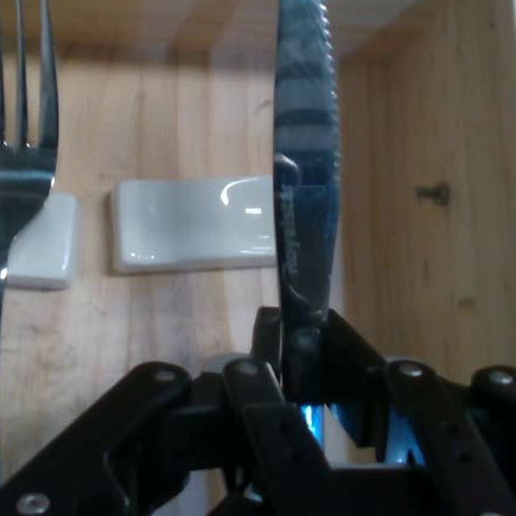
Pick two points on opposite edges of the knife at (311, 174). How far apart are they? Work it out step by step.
Physical size ≈ 1.4 cm
Edge pixels: (274, 174), (338, 174)
Apparent size = 338 - 274 = 64 px
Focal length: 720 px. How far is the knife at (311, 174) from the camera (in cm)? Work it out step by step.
Distance = focal length · physical size / apparent size = 720 · 1.4 / 64 = 15.7 cm
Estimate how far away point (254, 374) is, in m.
0.14
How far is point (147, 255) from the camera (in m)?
0.25
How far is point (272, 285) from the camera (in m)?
0.27
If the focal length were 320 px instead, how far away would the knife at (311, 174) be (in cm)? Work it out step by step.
Distance = focal length · physical size / apparent size = 320 · 1.4 / 64 = 7.0 cm
